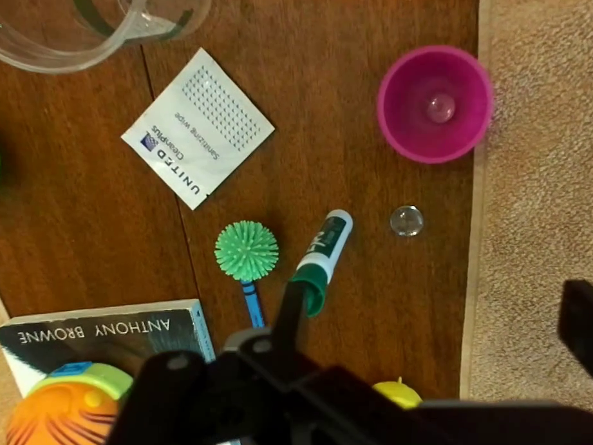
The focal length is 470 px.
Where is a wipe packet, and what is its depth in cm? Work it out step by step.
Location: (199, 128)
Opposite edges: (161, 93), (236, 168)
Apparent span = sqrt((236 - 161)**2 + (168 - 93)**2) = 106 px
Physical span ~ 6.4 cm
Distance = focal length * physical span / apparent span = 470 * 6.4 / 106 = 28.4 cm
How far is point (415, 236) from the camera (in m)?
0.304
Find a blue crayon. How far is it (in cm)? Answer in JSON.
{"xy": [252, 304], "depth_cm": 32.7}
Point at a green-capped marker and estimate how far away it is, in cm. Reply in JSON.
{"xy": [333, 241], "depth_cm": 25.1}
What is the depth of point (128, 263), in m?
0.337
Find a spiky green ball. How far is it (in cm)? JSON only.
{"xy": [246, 250], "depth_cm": 28.8}
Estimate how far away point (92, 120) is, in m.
0.307
